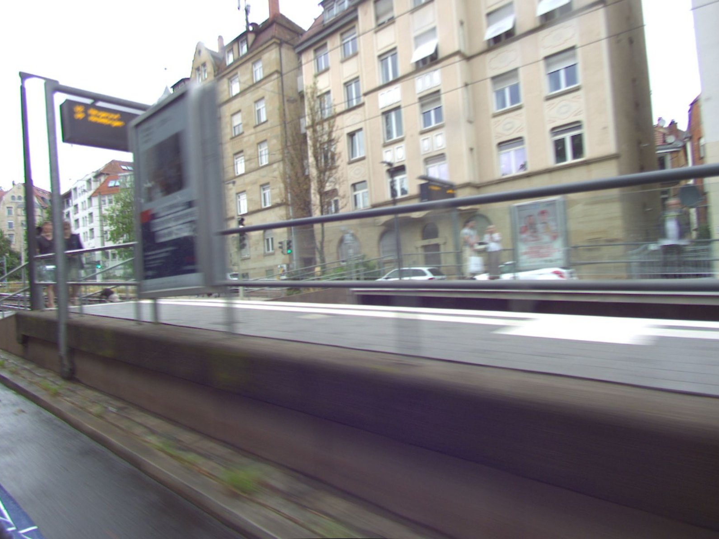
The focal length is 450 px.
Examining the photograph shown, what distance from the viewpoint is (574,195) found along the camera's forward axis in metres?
20.5

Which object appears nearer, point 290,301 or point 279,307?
point 279,307

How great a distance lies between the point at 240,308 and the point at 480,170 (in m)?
20.5

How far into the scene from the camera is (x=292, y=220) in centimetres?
315

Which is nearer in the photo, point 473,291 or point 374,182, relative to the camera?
point 473,291

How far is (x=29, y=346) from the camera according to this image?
23.7 feet

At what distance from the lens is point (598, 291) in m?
9.71

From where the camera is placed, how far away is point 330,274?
293 centimetres

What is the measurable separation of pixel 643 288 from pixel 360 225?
852cm

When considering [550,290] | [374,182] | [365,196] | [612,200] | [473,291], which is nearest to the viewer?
[365,196]

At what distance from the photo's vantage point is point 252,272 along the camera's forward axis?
3463 mm

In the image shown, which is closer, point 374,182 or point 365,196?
point 365,196

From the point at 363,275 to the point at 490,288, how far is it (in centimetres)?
908

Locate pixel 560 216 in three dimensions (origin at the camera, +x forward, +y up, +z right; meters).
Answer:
(12.20, 1.38, 5.37)

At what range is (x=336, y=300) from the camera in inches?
225

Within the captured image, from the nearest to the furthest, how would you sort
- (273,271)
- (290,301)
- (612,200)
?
(273,271), (290,301), (612,200)

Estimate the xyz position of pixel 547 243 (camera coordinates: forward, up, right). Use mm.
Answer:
(12486, 702, 5148)

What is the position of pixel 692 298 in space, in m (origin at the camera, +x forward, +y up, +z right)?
(9.15, -0.58, 6.63)

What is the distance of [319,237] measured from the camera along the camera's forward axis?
3.07 metres

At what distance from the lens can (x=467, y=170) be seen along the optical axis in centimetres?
2292

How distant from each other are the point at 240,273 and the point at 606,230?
789 inches

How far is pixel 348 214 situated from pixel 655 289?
8.57 meters

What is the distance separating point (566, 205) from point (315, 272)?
433 inches
